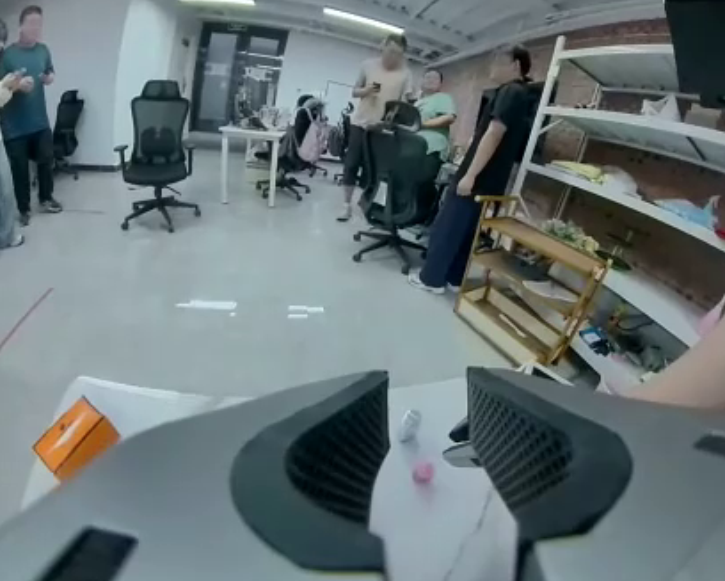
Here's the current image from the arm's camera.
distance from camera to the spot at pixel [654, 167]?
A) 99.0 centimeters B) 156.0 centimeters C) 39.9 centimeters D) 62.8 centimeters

A) 99.0 centimeters

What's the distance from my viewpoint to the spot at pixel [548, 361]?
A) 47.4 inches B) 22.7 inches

A) 47.4 inches

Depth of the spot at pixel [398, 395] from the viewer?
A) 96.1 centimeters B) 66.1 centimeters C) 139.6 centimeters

B) 66.1 centimeters

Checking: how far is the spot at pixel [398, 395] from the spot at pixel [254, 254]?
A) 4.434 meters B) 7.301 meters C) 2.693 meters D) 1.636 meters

D) 1.636 meters

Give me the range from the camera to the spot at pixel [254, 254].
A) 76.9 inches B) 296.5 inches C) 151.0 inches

A) 76.9 inches

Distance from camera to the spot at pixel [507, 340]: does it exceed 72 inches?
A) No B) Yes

A) No

